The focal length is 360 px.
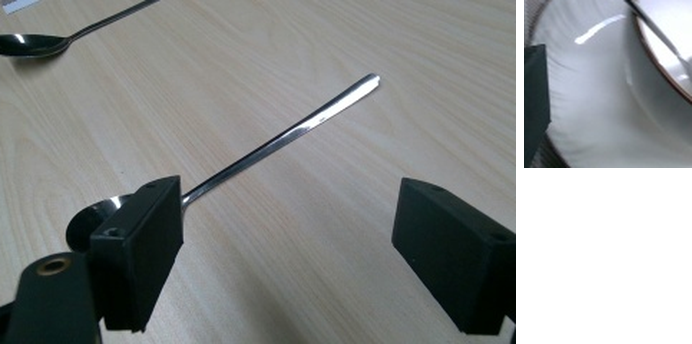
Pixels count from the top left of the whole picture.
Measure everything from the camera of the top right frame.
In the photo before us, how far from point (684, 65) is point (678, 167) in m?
0.05

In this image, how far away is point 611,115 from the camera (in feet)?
0.63

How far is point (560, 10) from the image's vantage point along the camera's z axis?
197mm

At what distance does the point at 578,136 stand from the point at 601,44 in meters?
0.06

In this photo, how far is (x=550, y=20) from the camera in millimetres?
193

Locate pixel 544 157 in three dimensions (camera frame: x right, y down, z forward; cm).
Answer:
(-3.1, 3.6, 18.7)

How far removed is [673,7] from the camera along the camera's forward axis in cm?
18.0

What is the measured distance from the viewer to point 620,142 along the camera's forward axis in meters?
0.19

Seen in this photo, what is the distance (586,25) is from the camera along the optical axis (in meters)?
0.20

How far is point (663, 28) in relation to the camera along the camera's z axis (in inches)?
6.95

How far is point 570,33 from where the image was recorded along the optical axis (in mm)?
198

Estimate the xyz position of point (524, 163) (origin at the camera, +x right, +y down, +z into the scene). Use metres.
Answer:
(-0.019, 0.018, 0.084)

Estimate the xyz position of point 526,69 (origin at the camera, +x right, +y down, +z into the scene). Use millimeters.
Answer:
(-19, -4, 85)

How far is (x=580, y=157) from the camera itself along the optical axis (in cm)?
17.3
